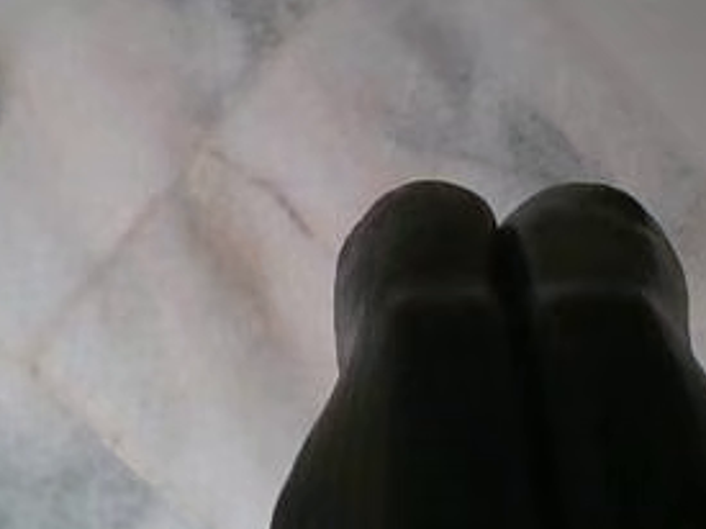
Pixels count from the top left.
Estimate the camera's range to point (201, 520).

0.707 meters

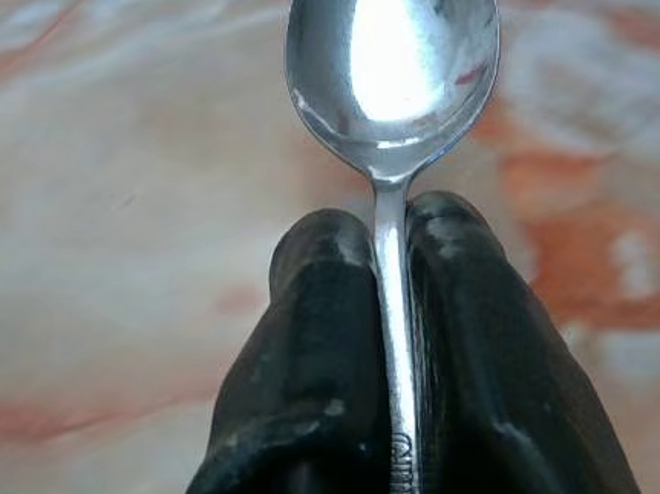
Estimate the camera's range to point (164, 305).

0.174 meters

